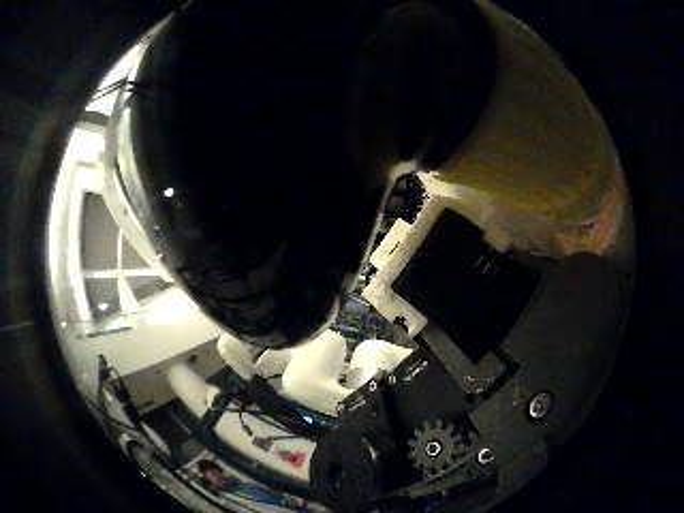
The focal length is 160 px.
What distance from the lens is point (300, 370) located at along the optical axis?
0.226 metres

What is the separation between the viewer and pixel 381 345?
30.4cm

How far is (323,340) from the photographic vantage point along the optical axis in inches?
11.32

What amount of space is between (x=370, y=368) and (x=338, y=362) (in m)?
0.059

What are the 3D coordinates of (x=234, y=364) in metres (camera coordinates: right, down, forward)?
(-0.225, 0.236, 0.258)

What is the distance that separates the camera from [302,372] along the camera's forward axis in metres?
0.222

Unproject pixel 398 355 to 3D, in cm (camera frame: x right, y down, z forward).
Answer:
(11.5, 20.6, 27.9)

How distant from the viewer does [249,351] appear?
291 millimetres

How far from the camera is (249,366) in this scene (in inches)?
10.59

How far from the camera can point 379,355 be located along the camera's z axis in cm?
27.7

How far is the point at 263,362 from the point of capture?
0.325 metres

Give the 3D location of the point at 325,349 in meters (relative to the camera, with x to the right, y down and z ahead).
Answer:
(-0.027, 0.177, 0.270)

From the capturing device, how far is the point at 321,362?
0.244 m
